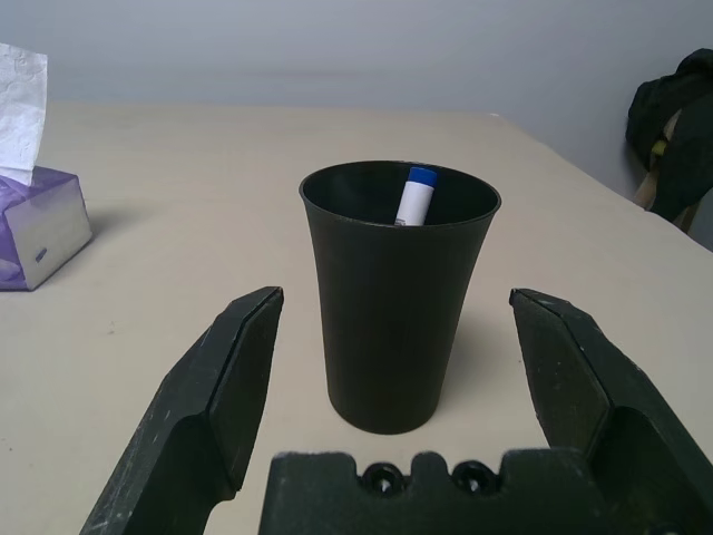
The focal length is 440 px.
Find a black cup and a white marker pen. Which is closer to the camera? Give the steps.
Black cup: at (392, 313), depth ~ 17.8 cm
White marker pen: at (414, 197), depth ~ 21.1 cm
Comparison: 17.8 < 21.1
Closer: black cup
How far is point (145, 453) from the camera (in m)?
0.070
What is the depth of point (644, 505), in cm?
7.4
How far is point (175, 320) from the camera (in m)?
0.295
